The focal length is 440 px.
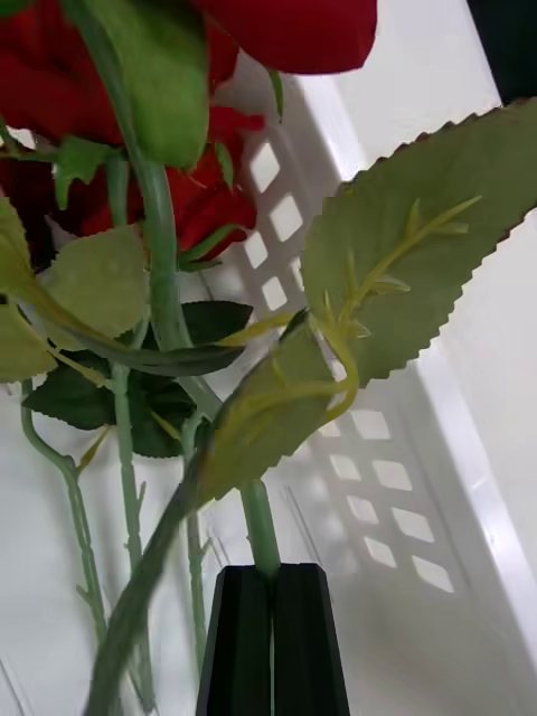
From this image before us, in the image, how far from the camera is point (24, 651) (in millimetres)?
198

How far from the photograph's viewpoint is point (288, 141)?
17.6 cm

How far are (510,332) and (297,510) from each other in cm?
20.7

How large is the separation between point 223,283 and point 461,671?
0.727 ft

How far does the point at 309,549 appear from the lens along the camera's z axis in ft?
0.803

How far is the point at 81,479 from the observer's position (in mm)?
213

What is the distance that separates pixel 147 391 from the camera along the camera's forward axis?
209mm

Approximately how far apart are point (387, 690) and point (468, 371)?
19.4 cm

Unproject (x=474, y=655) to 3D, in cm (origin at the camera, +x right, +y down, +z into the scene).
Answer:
(9.2, 12.8, 18.9)

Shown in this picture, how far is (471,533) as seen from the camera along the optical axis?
0.166 m

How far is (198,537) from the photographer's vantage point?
22.3 cm

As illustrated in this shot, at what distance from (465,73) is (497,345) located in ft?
0.676

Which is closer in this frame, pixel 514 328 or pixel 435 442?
pixel 435 442

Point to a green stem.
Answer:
(261, 526)

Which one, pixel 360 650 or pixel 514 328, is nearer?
pixel 360 650

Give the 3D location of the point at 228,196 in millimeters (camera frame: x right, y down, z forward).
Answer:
(-15, -72, 194)

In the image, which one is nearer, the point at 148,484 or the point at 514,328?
the point at 148,484

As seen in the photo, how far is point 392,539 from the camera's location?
0.216 m
